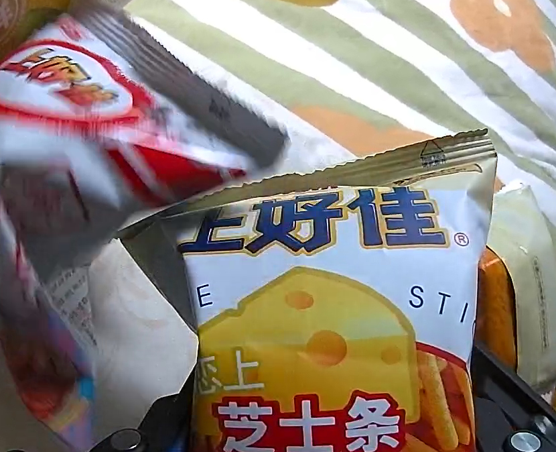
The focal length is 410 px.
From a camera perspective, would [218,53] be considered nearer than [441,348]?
No

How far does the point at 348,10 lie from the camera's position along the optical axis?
47.5cm

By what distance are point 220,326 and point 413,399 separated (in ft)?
0.14

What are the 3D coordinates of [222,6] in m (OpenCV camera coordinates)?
(-0.069, -0.250, 0.419)

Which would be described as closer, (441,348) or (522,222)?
(441,348)

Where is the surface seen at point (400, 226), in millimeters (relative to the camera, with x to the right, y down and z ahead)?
(28, 0, 91)

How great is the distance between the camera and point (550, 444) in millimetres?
63

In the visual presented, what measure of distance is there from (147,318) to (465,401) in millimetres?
117

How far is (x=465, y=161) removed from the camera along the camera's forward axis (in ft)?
0.34

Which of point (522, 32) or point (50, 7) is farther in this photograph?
point (522, 32)

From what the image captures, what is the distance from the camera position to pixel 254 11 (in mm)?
432

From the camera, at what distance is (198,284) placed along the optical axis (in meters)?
0.09

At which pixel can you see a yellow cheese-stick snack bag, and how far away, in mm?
[334,357], 77 mm

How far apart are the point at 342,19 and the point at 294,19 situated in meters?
0.07

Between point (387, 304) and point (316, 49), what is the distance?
42.0 centimetres

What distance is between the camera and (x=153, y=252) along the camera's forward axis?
0.10 meters

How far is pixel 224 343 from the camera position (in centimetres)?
8.0

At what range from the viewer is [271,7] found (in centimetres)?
44.2
